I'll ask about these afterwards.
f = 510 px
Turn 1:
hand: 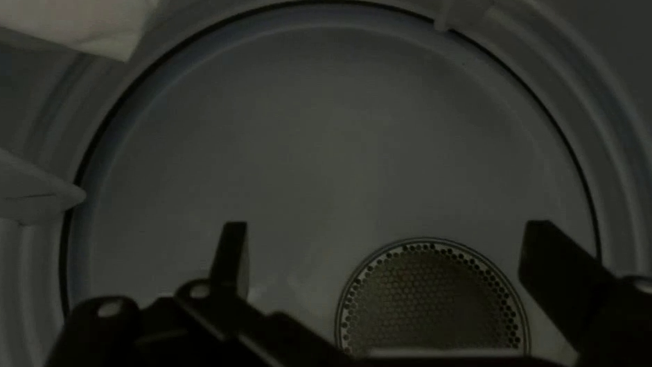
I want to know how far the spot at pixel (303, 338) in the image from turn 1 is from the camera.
~91 mm.
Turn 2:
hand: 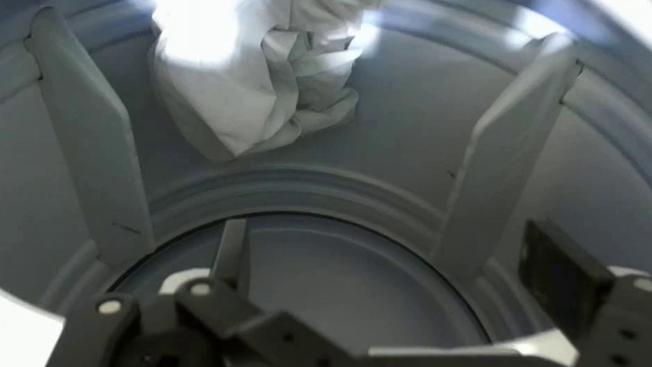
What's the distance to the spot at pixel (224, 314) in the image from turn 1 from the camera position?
~104 mm.
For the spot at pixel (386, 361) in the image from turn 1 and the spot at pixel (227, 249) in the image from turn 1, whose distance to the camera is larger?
The spot at pixel (227, 249) in the image from turn 1.
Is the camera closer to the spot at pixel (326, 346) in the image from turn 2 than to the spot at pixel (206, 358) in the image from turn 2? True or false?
True.
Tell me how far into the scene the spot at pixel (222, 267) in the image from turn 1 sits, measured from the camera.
~127 mm.
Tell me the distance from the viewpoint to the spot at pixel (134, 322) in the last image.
~103 mm.
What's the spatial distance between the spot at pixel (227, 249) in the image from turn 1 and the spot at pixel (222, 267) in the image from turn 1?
~8 mm.
